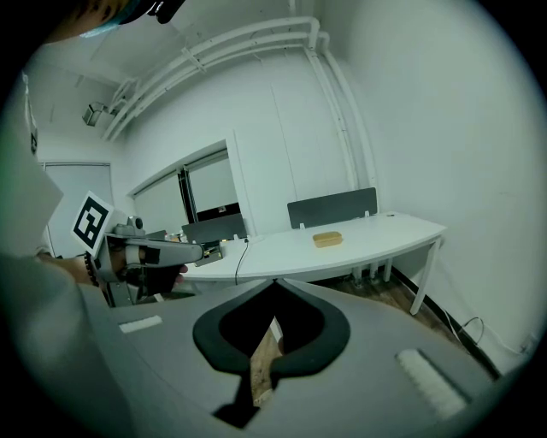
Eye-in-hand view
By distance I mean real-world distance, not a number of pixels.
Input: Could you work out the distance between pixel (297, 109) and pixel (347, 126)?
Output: 505 millimeters.
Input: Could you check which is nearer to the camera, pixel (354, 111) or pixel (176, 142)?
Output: Pixel (354, 111).
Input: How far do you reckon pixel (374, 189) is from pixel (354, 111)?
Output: 777 millimeters.
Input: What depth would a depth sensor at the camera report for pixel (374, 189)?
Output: 951 millimeters.
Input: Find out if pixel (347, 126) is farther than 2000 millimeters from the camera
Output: No.
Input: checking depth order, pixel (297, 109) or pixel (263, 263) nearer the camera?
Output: Pixel (263, 263).
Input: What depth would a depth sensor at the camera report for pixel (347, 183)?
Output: 1111 millimeters.
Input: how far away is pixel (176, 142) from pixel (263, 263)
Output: 1745 millimeters.
